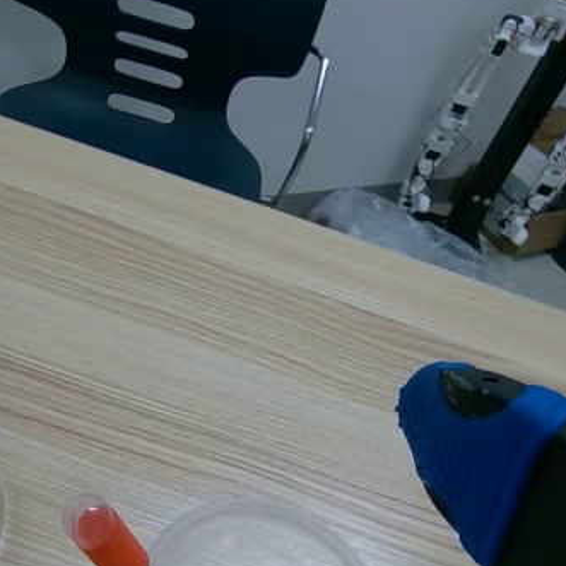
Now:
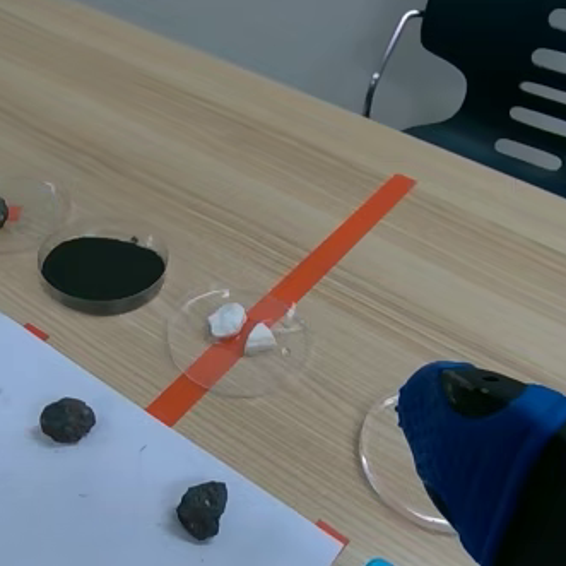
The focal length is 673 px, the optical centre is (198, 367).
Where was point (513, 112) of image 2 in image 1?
[118, 64]
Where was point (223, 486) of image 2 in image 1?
out of view
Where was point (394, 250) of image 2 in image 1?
out of view
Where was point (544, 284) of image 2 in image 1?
[63, 255]
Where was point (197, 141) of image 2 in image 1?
out of view
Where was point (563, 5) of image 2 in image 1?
out of view
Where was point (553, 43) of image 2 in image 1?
out of view
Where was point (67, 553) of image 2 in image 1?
out of view
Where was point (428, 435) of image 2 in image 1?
on the gripper
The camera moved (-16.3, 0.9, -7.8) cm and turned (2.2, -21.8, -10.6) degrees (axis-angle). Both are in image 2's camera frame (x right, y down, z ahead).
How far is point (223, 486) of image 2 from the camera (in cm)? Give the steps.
In image 1: out of view, so can't triangulate
Depth ≈ 34.3 cm
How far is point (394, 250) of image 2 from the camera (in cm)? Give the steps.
In image 1: out of view, so can't triangulate
Depth ≈ 49.4 cm
